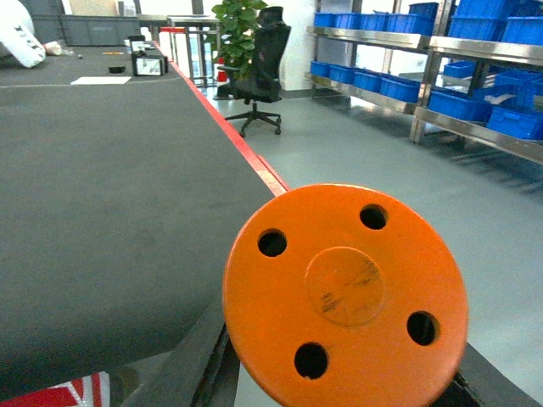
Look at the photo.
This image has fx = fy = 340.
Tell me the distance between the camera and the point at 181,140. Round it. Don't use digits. eighty-six centimetres
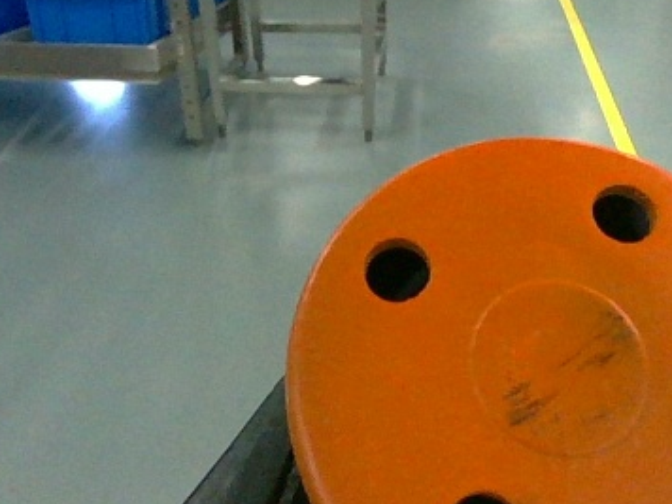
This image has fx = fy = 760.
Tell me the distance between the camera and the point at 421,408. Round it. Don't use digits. seven centimetres
